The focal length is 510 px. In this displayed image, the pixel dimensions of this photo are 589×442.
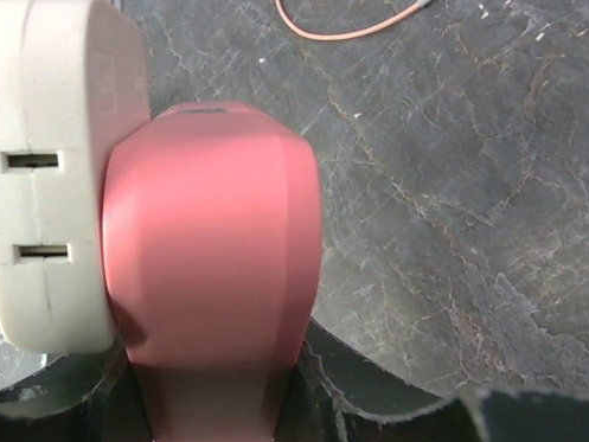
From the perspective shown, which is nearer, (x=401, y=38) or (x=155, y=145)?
(x=155, y=145)

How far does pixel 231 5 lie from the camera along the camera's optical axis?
1.339ft

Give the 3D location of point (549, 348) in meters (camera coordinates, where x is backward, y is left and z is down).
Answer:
(-0.197, -0.090, 0.046)

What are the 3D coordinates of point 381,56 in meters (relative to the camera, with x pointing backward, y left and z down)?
(-0.292, -0.046, -0.090)

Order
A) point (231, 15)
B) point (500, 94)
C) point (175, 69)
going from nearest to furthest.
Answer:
point (500, 94) < point (231, 15) < point (175, 69)

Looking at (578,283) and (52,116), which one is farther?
(578,283)

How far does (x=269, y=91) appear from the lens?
1.128 ft

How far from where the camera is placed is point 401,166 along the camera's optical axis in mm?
261

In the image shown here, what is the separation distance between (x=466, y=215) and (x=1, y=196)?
202 mm

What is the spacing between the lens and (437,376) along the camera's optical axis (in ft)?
0.71

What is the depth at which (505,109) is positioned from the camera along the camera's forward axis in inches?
9.32

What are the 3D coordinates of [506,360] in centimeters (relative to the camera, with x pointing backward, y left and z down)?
(-20.4, -7.9, 5.3)

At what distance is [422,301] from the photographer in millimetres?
232

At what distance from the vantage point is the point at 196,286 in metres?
0.07

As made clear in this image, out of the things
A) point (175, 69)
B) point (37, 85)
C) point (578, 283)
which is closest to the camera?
point (37, 85)

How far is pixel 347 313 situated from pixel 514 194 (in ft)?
0.29

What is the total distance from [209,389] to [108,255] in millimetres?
25

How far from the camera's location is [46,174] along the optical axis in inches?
2.57

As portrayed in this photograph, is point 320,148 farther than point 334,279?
Yes

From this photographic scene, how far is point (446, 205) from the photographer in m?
0.24

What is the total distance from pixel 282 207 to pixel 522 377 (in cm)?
16.4

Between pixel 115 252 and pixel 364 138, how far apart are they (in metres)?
0.23

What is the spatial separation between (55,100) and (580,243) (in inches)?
7.63
